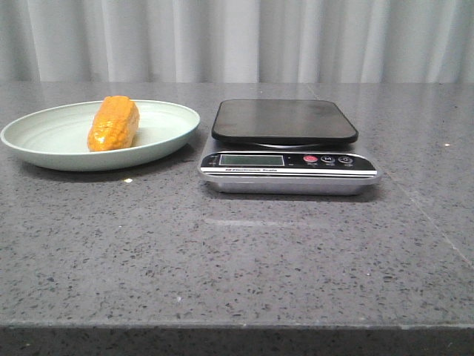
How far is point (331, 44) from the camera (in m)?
0.790
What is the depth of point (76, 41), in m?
0.774
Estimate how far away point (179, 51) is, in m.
0.741
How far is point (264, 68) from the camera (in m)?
0.825
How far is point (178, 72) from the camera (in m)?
0.759
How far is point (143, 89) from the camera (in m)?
0.797
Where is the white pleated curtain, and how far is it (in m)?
(41, 41), 0.735 m
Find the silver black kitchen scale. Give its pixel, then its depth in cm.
(281, 147), 33.1 cm
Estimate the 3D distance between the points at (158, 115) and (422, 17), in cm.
63.4
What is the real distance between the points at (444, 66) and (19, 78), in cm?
91.4
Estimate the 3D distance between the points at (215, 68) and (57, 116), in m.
0.454
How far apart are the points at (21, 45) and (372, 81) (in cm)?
77.6
